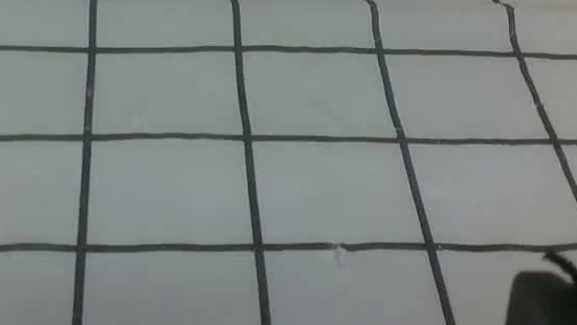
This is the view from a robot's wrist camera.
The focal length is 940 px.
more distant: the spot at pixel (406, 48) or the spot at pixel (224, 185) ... The spot at pixel (406, 48)
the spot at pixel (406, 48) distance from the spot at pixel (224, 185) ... 9.0 centimeters
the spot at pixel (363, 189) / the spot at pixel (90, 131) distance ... 8.2 centimeters
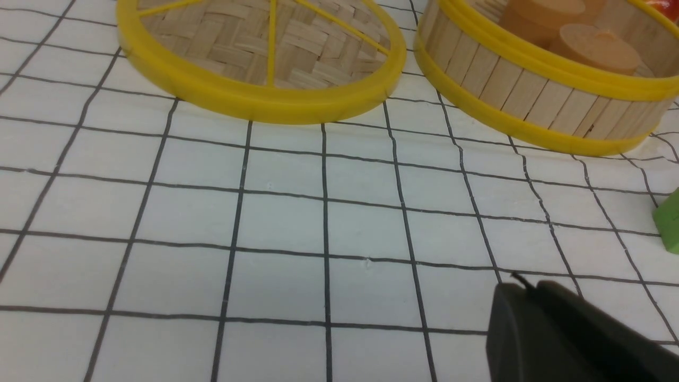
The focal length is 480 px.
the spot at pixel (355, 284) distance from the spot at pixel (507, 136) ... 19.3 centimeters
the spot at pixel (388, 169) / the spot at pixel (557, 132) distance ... 14.1 centimeters
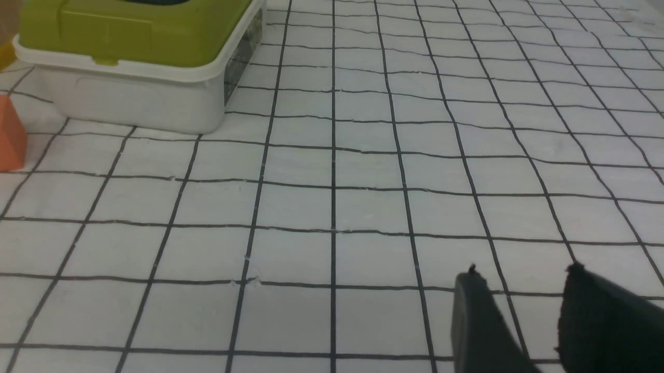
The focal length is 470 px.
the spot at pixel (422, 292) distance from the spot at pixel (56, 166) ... 29.5 centimeters
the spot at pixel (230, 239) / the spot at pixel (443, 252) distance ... 14.6 centimeters
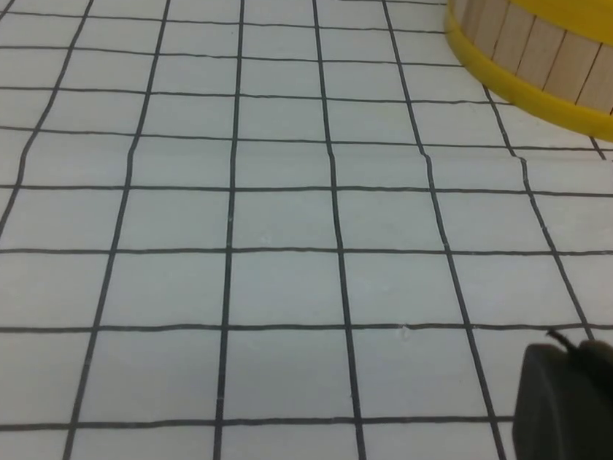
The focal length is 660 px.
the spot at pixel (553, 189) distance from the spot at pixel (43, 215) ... 23.9 centimeters
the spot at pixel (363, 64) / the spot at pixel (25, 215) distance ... 21.2 centimeters
